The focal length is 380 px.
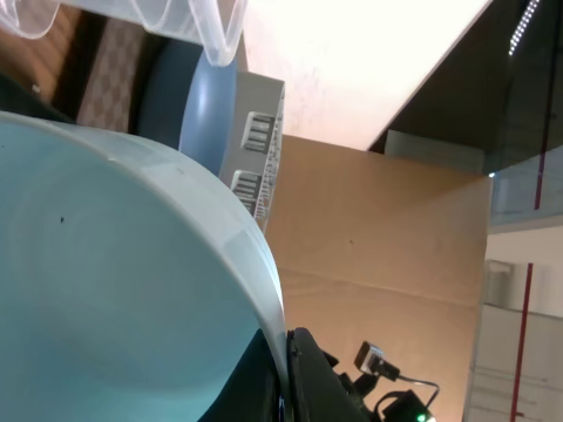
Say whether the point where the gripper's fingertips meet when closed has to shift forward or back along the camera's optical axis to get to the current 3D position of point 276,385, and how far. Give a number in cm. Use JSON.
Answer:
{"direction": "back", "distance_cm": 2.7}

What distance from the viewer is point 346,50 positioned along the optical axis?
710mm

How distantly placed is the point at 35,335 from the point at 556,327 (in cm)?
274.4

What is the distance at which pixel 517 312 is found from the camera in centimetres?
224.7

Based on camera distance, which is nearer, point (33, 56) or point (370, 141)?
point (33, 56)

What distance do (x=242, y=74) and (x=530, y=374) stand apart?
8.089 ft

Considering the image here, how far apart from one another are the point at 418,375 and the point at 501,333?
1.458m

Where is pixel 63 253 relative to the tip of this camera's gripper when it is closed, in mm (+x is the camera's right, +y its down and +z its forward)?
(-74, -19, 37)

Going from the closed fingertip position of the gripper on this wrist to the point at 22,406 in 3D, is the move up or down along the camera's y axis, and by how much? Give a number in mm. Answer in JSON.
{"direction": "down", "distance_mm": 34}

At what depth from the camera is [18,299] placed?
0.435ft

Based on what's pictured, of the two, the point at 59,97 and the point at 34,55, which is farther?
the point at 59,97

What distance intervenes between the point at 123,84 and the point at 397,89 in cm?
67.2

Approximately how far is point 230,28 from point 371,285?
1.068 metres

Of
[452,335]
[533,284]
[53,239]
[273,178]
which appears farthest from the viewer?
[533,284]

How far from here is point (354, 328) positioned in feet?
3.706

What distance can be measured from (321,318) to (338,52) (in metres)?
0.745

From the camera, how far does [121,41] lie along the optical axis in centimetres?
27.3

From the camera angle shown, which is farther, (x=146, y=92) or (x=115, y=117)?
(x=146, y=92)

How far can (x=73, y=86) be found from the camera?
0.752 ft

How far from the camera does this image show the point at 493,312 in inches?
88.58

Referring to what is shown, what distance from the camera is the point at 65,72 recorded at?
0.218 meters

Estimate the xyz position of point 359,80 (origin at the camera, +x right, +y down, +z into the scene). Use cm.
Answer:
(16.5, -27.8, 81.0)

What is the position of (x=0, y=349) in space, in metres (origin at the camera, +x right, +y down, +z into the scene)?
(-0.097, 0.048, 0.129)

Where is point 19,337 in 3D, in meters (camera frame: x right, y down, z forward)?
(-0.093, 0.045, 0.133)

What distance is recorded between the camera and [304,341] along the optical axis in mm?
83

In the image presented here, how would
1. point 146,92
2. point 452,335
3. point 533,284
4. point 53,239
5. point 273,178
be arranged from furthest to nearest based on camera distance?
point 533,284
point 452,335
point 273,178
point 146,92
point 53,239

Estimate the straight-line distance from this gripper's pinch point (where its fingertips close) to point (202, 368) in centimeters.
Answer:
6.1
